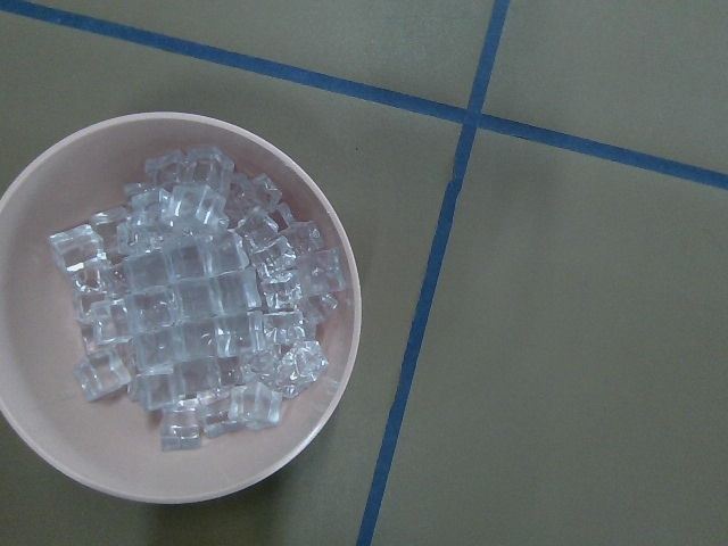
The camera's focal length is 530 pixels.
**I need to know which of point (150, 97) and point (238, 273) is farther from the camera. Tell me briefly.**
Probably point (150, 97).

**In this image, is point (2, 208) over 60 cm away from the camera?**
nope

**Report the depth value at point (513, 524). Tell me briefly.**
Roughly 37.0 cm.

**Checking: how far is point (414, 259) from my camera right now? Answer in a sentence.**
I'd estimate 36.3 cm.

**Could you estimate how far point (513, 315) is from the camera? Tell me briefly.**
Close to 36.4 cm.

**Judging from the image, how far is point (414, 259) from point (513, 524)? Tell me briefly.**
About 19.9 cm apart.

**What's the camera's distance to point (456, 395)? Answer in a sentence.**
The camera is 36.6 cm from point (456, 395).

